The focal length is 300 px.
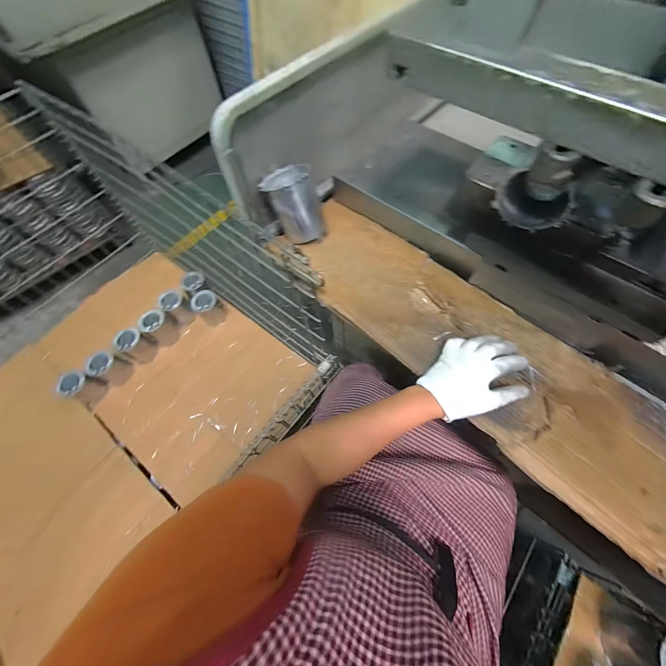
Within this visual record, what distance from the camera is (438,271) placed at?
55.2 centimetres

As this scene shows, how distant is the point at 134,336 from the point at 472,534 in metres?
1.082

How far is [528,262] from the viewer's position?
0.454 m

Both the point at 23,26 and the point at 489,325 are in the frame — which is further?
the point at 23,26

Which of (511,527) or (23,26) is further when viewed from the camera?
(23,26)

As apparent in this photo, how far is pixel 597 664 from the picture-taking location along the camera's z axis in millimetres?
494

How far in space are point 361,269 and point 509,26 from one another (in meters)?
0.355

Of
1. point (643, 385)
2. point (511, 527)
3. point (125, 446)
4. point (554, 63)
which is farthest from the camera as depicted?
point (125, 446)

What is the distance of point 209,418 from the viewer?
0.996 m

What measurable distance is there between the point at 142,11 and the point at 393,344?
191.1 centimetres

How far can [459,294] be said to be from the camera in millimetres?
530

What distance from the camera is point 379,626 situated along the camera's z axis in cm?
22.5

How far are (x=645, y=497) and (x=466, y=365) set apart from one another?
0.871ft

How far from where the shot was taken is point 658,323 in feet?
1.326

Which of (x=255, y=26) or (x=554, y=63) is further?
(x=255, y=26)

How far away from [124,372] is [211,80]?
1.653m

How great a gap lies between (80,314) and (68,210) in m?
0.531

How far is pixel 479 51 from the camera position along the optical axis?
0.280 meters

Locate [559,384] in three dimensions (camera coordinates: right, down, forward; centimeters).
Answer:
(34.1, 7.7, 45.1)

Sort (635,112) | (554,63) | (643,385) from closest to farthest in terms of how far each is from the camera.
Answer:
(635,112)
(554,63)
(643,385)

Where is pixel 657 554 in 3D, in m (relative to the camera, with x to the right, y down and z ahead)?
(0.379, 0.259, 0.351)

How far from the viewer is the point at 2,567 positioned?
76.0cm

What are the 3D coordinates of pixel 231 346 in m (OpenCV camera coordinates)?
(-0.372, 0.048, 1.100)
